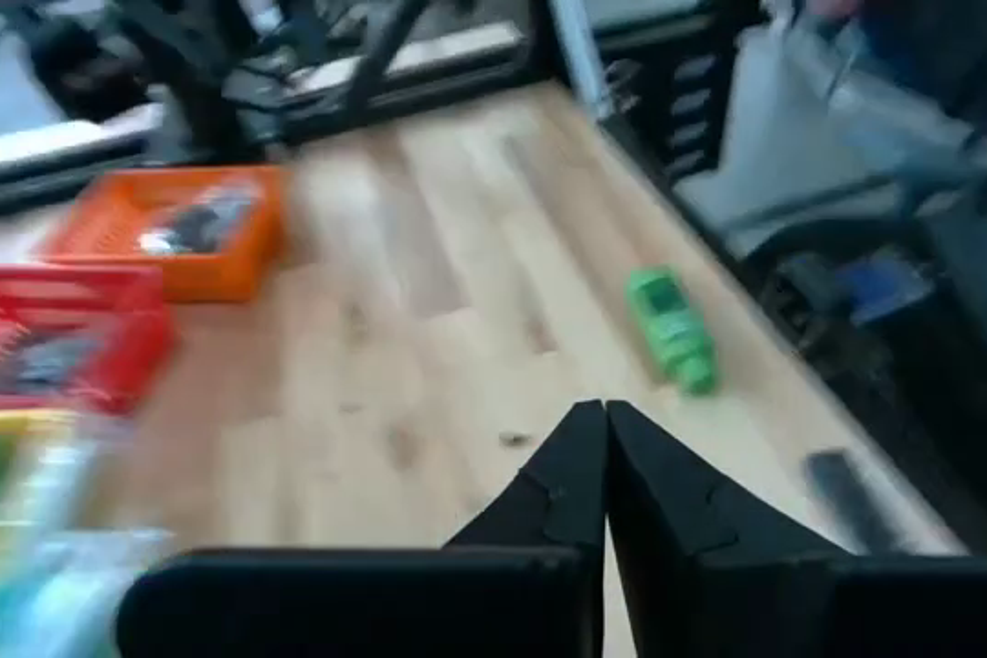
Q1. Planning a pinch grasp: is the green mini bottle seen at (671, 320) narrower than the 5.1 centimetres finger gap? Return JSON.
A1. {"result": true}

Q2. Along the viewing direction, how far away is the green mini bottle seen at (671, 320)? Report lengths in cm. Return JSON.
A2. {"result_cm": 38.8}

